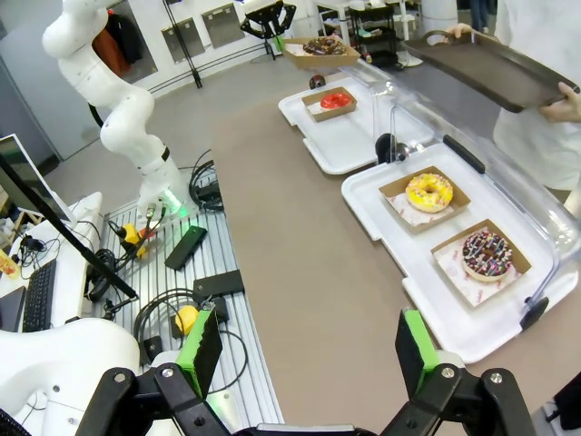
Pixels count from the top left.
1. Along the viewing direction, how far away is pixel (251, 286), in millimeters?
About 615 millimeters
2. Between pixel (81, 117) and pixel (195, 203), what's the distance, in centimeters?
About 367.3 centimeters
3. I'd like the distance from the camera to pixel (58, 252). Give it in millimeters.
About 986 millimeters
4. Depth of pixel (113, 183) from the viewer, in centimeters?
About 285.9 centimeters
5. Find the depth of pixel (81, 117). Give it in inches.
About 137.5 inches
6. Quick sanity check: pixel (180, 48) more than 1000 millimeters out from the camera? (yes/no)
Yes
